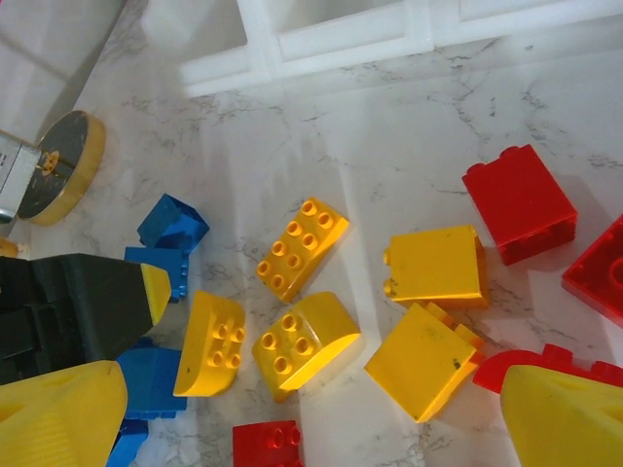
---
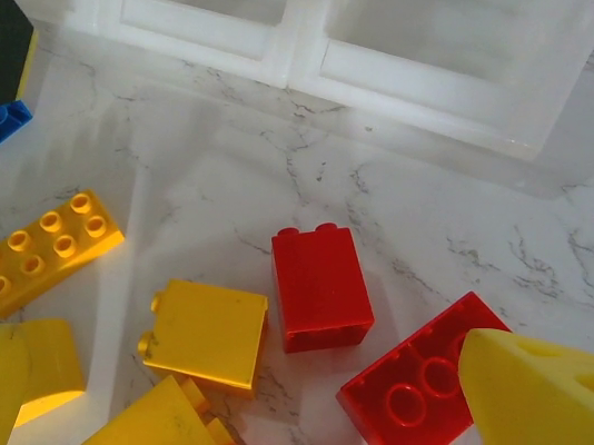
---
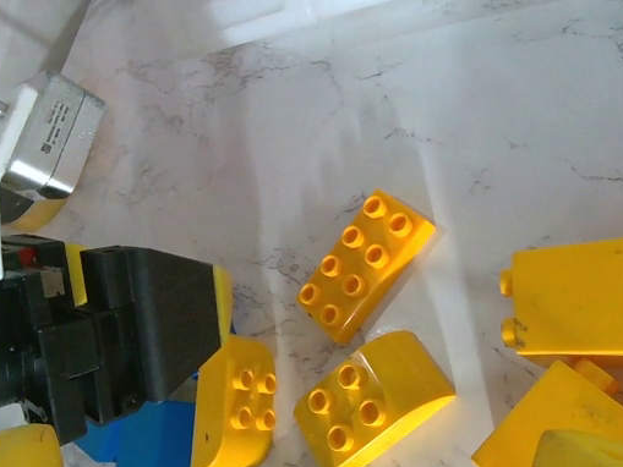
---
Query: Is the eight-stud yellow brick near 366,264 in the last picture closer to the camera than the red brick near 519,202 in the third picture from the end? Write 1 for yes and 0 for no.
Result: 0
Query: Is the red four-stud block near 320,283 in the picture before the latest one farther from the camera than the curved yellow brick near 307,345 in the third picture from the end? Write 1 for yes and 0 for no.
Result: 0
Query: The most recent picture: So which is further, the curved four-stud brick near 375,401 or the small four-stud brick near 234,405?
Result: The small four-stud brick
